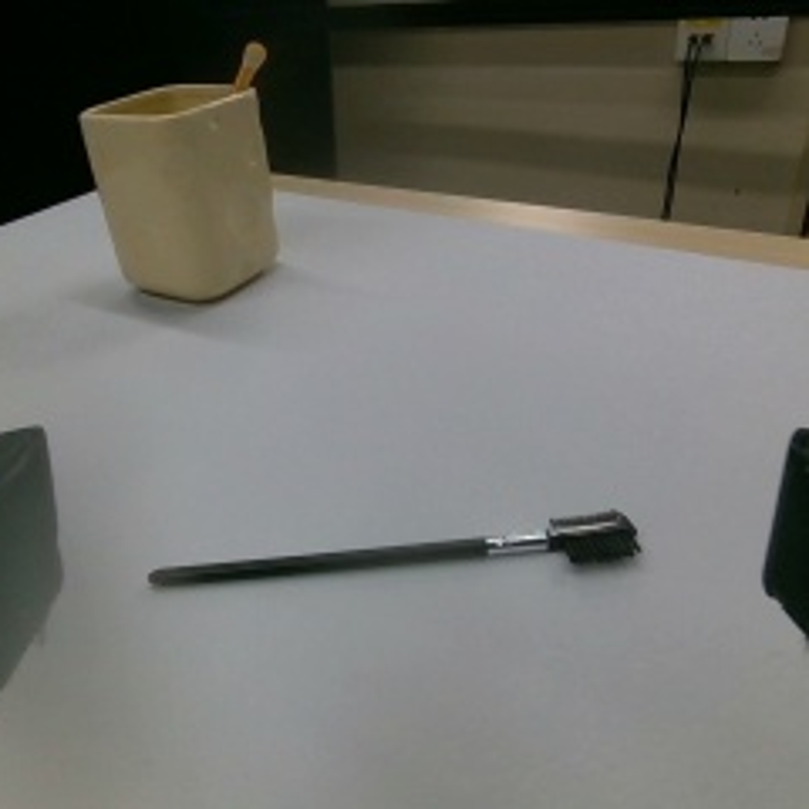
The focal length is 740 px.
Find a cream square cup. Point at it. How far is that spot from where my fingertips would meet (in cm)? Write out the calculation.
Where the fingertips would meet: pixel (400, 445), depth: about 11.2 cm
Cream square cup: pixel (187, 190), depth: about 40.0 cm
Forward = object depth - fingertip depth = 40.0 - 11.2 = 28.8 cm
Right of the fingertips: about -9.4 cm
Down from the fingertips: about -12.3 cm
Distance = sqrt(forward^2 + right^2 + down^2) = sqrt(28.8^2 + (-9.4)^2 + (-12.3)^2) = 32.7 cm
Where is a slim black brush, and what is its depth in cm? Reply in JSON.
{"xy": [396, 557], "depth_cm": 24.5}
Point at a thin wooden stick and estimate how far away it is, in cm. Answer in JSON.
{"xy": [251, 62], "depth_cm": 41.8}
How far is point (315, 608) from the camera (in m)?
0.233
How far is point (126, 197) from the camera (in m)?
0.417
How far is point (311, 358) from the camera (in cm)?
36.9
